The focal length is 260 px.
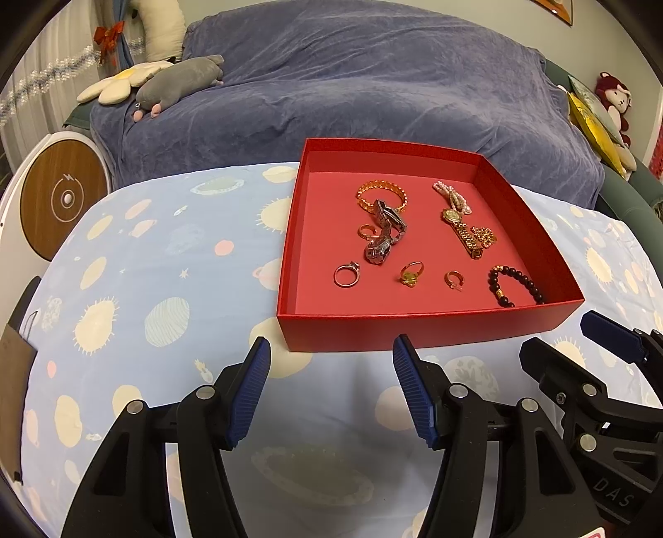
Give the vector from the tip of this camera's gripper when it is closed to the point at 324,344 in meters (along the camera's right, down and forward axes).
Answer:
(-0.005, 0.006, 0.028)

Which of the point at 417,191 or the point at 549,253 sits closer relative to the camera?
the point at 549,253

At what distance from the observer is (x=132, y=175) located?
2.369 ft

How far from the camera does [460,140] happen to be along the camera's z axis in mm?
645

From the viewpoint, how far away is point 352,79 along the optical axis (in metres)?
0.754

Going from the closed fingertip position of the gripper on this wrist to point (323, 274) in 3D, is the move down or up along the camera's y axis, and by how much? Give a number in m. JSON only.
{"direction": "up", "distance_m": 0.038}

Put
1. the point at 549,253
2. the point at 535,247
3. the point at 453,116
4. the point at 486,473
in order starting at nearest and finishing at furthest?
the point at 486,473 → the point at 549,253 → the point at 535,247 → the point at 453,116

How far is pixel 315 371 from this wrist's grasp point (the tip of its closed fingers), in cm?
4.1

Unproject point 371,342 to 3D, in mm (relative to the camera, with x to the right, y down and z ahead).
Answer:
(24, 40, 157)

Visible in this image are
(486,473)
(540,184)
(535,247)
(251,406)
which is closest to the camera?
(251,406)

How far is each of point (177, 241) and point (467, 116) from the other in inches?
33.86

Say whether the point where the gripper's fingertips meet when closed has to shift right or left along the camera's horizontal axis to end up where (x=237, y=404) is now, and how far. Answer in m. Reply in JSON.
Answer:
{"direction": "left", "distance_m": 0.030}

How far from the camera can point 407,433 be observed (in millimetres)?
134

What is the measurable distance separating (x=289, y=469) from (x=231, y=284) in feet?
0.485

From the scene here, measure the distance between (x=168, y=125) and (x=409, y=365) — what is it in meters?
0.992

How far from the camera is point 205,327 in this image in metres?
0.177

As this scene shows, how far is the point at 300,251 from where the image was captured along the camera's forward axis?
22.4cm

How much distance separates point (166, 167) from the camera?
2.375 feet

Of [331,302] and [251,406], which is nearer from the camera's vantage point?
[251,406]

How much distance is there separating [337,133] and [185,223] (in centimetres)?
58.9

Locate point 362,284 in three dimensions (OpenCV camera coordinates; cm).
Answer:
(2.4, 0.4, 20.4)

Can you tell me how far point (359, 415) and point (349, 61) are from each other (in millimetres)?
1169

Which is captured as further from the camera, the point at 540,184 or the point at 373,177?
the point at 540,184

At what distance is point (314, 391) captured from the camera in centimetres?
15.2

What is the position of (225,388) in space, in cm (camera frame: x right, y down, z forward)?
(-3.6, 3.7, 7.5)

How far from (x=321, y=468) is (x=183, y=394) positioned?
4.11 inches

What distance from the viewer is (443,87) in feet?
2.484
